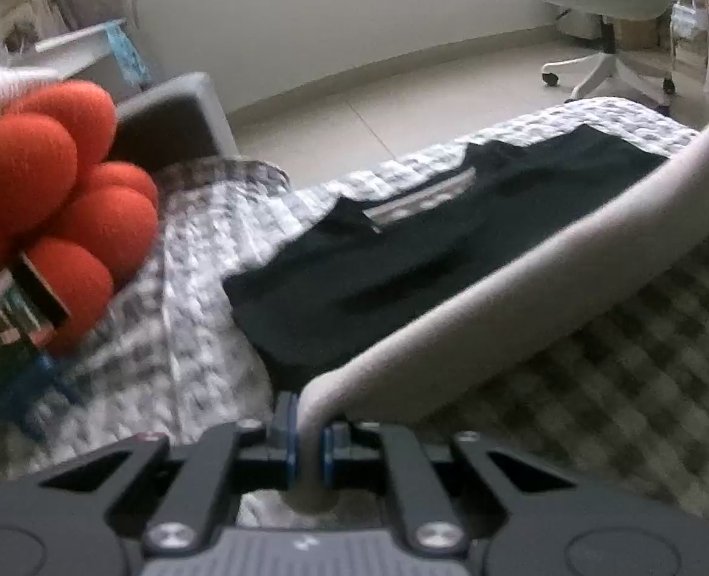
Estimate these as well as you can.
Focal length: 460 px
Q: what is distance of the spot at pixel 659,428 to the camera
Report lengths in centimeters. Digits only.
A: 20.3
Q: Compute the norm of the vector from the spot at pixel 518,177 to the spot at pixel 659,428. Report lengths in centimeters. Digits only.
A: 24.3
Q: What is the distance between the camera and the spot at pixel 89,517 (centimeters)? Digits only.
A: 5.7
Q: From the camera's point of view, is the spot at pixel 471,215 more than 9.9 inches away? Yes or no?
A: Yes
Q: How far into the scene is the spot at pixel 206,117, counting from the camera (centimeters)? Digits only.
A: 60.1
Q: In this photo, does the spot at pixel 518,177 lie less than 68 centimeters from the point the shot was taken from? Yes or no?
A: Yes
